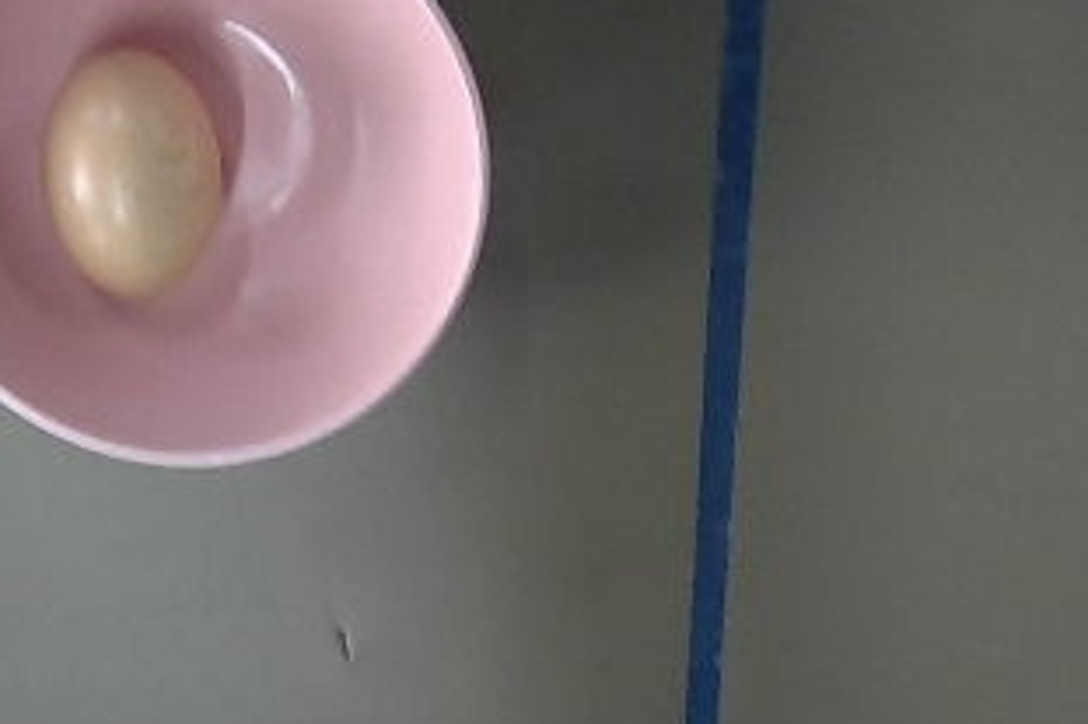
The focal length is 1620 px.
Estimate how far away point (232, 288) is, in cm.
40.5
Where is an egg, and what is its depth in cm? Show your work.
Position in the image: (134, 166)
Endpoints: (132, 50), (132, 299)
Apparent size = 299 - 50 = 249 px
Actual size ~ 5.9 cm
Depth = focal length * actual size / apparent size = 1620 * 5.9 / 249 = 38.4 cm
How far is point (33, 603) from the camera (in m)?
0.445
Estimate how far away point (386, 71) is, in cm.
37.7
